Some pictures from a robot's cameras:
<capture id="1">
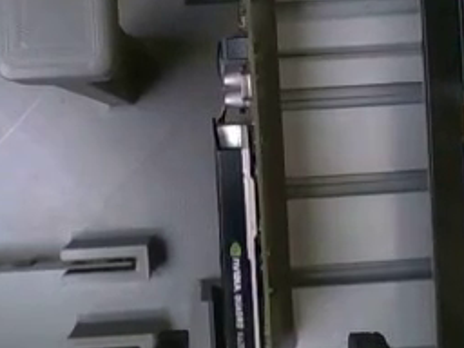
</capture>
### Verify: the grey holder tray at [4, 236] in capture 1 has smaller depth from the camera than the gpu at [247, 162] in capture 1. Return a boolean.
false

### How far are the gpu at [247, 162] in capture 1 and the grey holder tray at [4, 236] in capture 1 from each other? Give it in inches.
Looks like 5.1 inches.

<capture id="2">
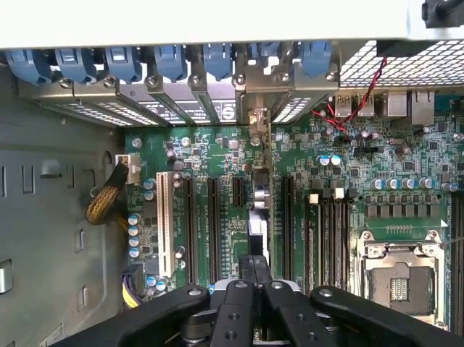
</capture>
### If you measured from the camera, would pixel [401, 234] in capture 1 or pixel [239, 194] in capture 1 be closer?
Pixel [239, 194] in capture 1 is closest.

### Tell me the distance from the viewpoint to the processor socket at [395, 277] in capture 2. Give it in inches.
Roughly 9.4 inches from the viewpoint.

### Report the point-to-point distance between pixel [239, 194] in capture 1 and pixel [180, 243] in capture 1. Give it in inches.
That's roughly 3.2 inches.

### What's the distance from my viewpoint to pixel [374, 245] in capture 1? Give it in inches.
Roughly 12.6 inches from the viewpoint.

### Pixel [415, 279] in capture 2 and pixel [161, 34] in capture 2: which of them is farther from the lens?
Pixel [415, 279] in capture 2 lies farther out.

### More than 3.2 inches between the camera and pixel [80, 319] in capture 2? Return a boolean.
true

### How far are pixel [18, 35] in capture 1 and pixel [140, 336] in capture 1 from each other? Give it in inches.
It's about 6.2 inches.

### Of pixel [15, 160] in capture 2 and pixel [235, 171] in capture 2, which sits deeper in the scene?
Pixel [235, 171] in capture 2.

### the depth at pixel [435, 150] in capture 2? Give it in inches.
Roughly 9.3 inches.

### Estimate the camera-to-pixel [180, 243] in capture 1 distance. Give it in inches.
Around 12.3 inches.

